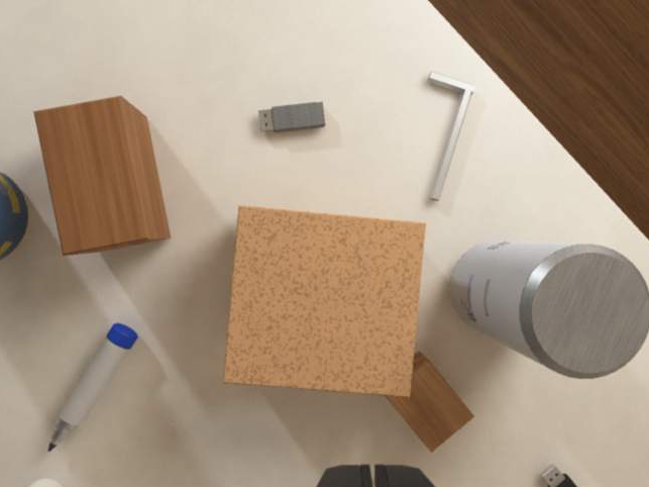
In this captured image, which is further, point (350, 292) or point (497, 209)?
point (497, 209)

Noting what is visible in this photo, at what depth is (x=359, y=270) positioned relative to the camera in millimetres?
306

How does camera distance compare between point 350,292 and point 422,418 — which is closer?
point 350,292

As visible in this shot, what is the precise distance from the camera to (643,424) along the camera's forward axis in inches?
15.35

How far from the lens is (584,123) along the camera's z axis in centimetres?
114.8

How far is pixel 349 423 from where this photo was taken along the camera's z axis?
1.233 feet

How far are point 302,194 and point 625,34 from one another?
110.0 cm

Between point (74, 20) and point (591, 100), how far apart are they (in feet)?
3.588

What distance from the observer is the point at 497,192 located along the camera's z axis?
0.379m

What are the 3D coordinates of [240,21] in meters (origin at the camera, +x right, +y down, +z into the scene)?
(-0.058, -0.152, 0.365)

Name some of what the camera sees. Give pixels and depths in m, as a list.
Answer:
- box (324, 301): 0.305 m
- can (555, 303): 0.258 m
- plug (293, 117): 0.360 m
- block (431, 405): 0.351 m
- hex key (453, 128): 0.369 m

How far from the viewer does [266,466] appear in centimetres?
37.2

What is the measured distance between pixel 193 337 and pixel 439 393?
17.0 centimetres

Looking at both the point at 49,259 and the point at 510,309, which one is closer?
the point at 510,309

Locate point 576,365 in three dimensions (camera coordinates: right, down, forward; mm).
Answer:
(121, 58, 259)

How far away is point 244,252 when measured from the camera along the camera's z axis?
30.1 cm

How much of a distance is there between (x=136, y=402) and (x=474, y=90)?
32.0 centimetres

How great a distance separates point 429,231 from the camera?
377 mm
